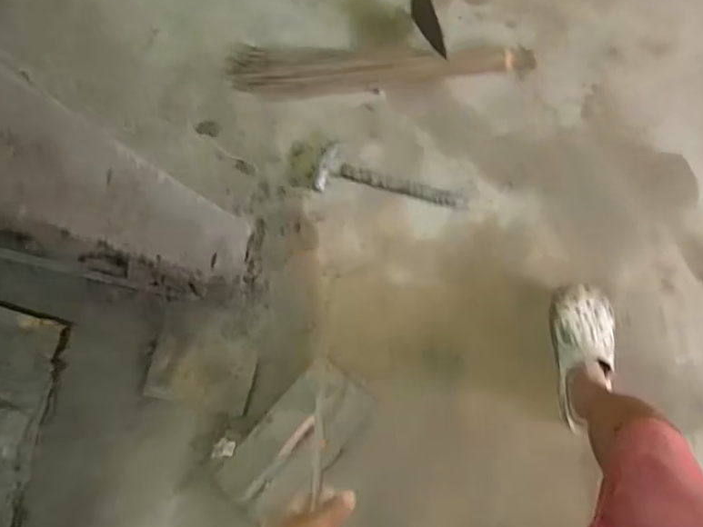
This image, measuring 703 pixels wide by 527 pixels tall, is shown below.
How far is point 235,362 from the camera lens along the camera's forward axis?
1301 millimetres

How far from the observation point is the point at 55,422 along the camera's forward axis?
1444 millimetres

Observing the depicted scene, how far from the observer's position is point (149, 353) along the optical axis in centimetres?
138.2

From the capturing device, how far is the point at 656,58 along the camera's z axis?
4.205 ft

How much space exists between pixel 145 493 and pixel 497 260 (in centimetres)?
96.7

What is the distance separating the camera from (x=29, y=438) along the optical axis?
1.405m

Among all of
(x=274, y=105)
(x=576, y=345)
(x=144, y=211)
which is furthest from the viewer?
(x=274, y=105)

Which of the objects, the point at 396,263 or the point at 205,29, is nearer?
the point at 396,263

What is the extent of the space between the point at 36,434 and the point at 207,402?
42.1cm

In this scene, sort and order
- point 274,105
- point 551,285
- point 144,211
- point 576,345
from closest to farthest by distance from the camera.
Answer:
point 144,211 → point 576,345 → point 551,285 → point 274,105

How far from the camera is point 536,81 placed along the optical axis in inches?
51.23

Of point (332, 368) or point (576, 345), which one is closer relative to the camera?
point (576, 345)

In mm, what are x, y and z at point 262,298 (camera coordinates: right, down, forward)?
(-193, 76, 1320)

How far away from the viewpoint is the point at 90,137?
77.0cm

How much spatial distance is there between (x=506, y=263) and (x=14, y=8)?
1338 mm

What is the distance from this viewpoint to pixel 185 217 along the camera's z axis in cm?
102.8

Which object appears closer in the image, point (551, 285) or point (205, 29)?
point (551, 285)

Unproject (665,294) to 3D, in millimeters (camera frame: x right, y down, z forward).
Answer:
(649, 65, 1185)

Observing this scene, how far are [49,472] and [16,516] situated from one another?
0.111 m

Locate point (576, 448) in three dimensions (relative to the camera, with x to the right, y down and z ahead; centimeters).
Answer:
(45.9, 37.9, 118.7)

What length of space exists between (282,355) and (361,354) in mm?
171

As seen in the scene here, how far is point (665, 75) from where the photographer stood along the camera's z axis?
1.258 meters

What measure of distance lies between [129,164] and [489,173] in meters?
0.773
